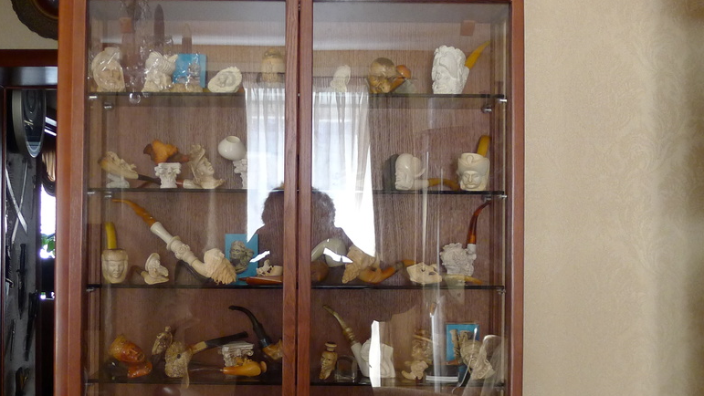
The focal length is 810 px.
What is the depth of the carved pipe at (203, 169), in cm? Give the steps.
Opposite edges: (199, 144), (199, 188)
Physical size ~ 6.2 cm
Size in the image = 188 - 144 = 44 px
Distance from the camera = focal length * physical size / size in the image = 810 * 6.2 / 44 = 114.1 cm
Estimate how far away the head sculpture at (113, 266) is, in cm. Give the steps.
Opposite edges: (115, 248), (114, 284)
Physical size ~ 5.3 cm
Size in the image = sqrt((115 - 114)**2 + (284 - 248)**2) = 36 px
Distance from the camera = focal length * physical size / size in the image = 810 * 5.3 / 36 = 119.2 cm
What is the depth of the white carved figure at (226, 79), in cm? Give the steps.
Opposite edges: (208, 81), (242, 81)
Physical size ~ 4.8 cm
Size in the image = 242 - 208 = 34 px
Distance from the camera = focal length * physical size / size in the image = 810 * 4.8 / 34 = 114.4 cm
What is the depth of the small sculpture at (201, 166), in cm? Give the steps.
Opposite edges: (199, 144), (199, 188)
Physical size ~ 6.2 cm
Size in the image = 188 - 144 = 44 px
Distance from the camera = focal length * physical size / size in the image = 810 * 6.2 / 44 = 114.1 cm
